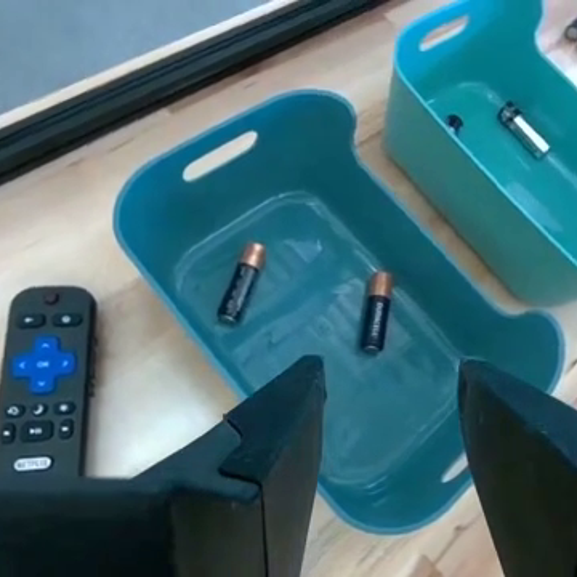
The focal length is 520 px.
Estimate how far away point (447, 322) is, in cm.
31.5
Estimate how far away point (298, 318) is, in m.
0.308
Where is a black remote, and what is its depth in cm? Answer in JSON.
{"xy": [34, 380], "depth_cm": 24.8}
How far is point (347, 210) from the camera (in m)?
0.328
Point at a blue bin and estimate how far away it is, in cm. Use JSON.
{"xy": [202, 223], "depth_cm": 30.2}
